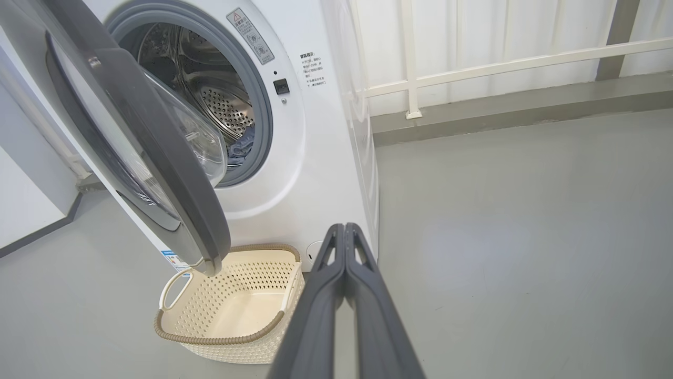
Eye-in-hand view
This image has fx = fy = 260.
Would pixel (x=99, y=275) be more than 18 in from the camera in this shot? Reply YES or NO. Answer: YES.
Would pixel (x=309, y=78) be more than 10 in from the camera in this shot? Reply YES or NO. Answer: YES.
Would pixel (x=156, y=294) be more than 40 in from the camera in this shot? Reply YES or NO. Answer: NO.
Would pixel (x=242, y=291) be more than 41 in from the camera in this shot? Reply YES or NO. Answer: NO.
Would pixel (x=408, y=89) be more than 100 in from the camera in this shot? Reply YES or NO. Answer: NO.
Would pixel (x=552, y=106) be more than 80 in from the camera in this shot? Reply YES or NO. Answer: NO.
